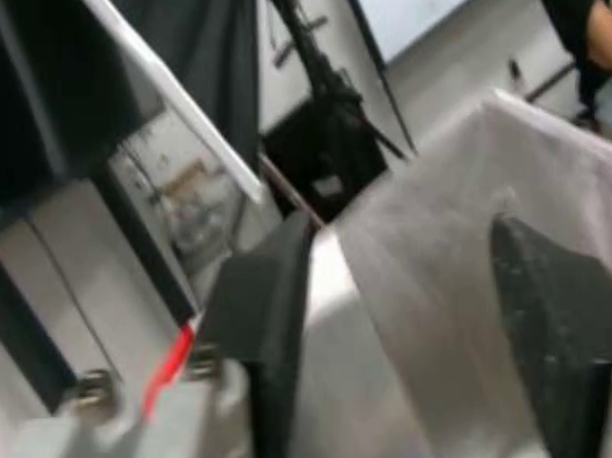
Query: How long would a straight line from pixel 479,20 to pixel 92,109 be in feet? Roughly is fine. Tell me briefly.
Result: Roughly 6 ft in a straight line.
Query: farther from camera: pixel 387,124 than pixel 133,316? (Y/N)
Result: Y.
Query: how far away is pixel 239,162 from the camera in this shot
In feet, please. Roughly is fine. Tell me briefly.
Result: Looks like 4 ft.
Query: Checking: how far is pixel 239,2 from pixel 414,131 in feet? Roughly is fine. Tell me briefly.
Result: I get 5 ft.
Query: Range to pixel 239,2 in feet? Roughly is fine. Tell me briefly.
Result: Roughly 4 ft from the viewpoint.
